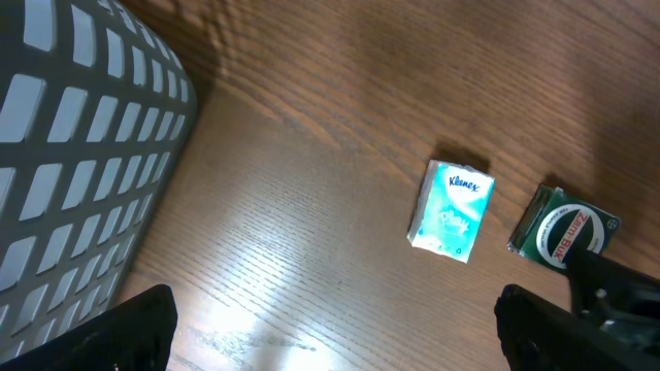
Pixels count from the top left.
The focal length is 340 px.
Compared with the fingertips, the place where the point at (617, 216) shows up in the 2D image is higher.
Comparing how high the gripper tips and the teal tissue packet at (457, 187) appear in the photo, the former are lower.
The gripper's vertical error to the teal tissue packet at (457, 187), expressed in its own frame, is 0.049m down.
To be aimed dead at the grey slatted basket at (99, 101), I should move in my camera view up.
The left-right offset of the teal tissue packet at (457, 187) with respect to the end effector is 0.102m right.
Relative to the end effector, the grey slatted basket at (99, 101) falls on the left.
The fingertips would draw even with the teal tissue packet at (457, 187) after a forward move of 0.175m.
